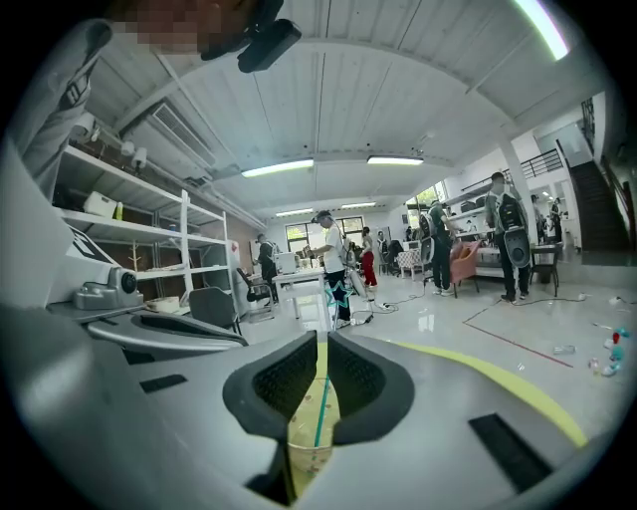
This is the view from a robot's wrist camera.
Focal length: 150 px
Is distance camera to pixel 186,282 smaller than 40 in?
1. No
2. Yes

1. No

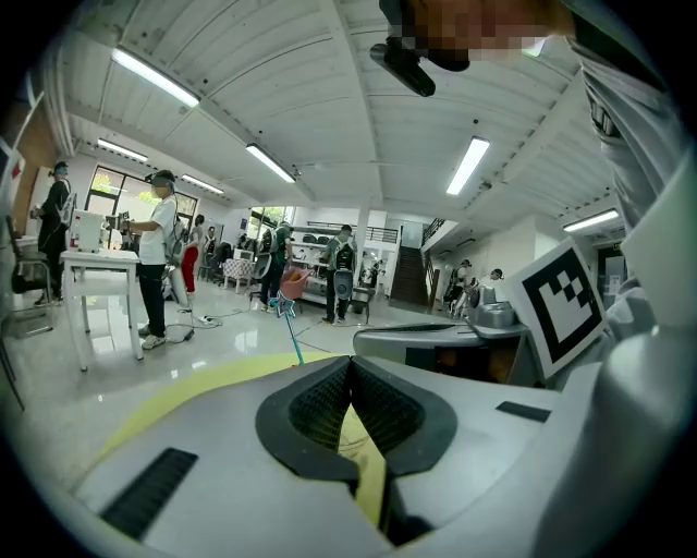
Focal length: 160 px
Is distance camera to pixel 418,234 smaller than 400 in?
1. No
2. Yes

2. Yes

